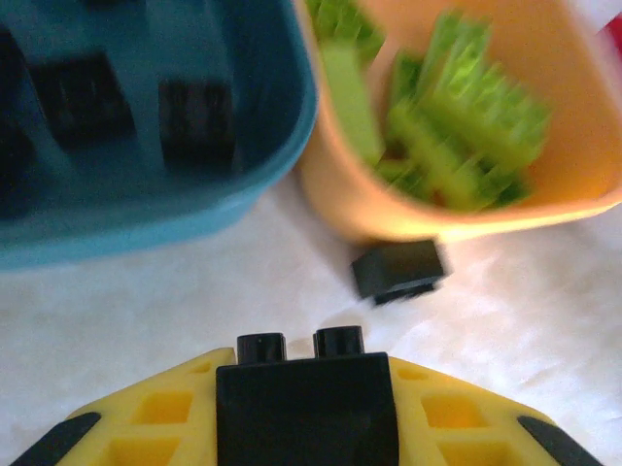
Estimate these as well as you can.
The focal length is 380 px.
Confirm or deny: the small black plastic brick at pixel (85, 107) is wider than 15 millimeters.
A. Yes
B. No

A. Yes

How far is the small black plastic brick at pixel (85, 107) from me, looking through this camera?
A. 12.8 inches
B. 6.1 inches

B. 6.1 inches

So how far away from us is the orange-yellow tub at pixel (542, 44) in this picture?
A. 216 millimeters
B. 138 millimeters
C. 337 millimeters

A. 216 millimeters

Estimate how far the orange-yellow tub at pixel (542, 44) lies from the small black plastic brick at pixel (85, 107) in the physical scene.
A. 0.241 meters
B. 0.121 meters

A. 0.241 meters

